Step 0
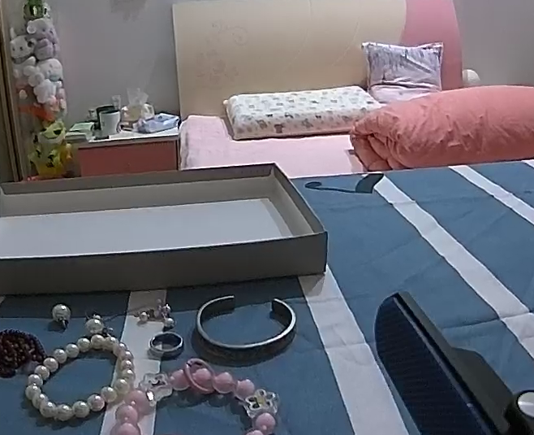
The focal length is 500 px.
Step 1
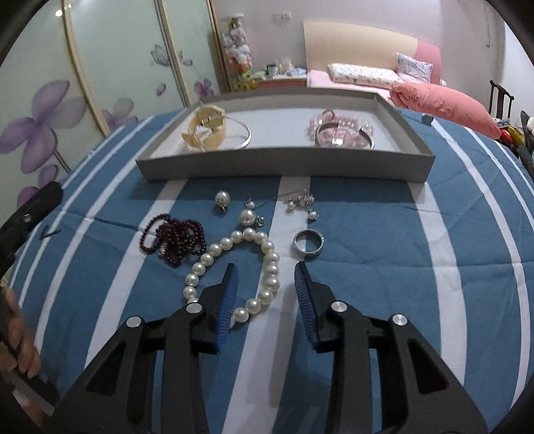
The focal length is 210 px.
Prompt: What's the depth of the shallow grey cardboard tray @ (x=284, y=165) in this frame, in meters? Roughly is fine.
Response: 0.2 m

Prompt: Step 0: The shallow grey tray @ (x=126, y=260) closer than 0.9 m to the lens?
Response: yes

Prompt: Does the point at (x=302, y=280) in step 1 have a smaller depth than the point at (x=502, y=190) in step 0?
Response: yes

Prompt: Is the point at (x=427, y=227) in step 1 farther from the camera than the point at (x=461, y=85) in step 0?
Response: no

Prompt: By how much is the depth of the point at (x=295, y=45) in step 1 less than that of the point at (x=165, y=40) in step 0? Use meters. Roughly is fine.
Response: 0.8 m

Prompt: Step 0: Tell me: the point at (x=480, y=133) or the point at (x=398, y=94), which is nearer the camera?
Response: the point at (x=480, y=133)

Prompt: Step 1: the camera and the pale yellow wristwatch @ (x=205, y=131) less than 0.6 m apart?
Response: yes

